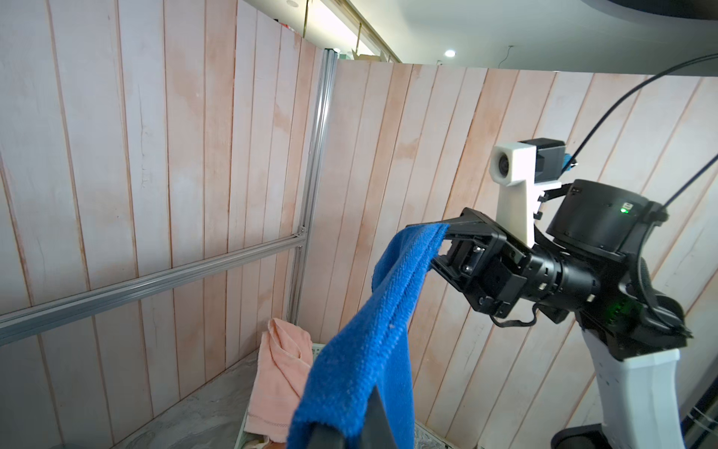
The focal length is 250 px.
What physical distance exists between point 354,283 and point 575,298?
67.3 centimetres

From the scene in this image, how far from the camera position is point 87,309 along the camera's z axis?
1.486 feet

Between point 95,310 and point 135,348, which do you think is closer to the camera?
point 95,310

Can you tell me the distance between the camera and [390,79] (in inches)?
28.39

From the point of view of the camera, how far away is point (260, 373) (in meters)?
0.697

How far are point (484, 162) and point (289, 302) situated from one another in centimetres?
82.3

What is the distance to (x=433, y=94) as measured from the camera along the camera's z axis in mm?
673

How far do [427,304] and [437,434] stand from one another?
1.320ft

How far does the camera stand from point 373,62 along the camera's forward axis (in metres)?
0.736

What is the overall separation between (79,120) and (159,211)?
187 mm

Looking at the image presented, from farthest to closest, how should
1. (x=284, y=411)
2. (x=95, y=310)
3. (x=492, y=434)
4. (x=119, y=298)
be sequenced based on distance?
(x=492, y=434), (x=284, y=411), (x=119, y=298), (x=95, y=310)

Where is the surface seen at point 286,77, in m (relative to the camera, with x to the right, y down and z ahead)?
(-0.180, -0.394, 0.693)

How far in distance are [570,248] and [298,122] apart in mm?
729

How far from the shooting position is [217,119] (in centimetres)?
57.9

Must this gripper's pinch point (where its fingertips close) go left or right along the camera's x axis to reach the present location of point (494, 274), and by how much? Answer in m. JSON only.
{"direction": "right", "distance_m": 0.134}

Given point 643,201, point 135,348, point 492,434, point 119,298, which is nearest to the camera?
point 643,201

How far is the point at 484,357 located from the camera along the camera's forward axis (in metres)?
0.709

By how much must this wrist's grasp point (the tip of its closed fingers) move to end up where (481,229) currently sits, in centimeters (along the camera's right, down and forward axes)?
(12.2, -5.2, 14.2)

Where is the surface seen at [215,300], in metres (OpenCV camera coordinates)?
(-0.389, 0.187, 0.722)

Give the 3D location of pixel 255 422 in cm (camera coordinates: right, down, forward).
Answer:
(-23.1, 43.3, 60.7)

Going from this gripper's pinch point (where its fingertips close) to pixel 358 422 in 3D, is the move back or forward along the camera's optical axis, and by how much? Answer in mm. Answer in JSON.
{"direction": "back", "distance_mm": 30}

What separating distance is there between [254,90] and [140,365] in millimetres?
673

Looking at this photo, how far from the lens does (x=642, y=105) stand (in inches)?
19.09

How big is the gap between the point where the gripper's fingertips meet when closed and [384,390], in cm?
2.9

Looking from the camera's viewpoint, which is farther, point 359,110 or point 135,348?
point 359,110

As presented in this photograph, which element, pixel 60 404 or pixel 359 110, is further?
pixel 359 110

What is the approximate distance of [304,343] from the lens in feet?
2.731
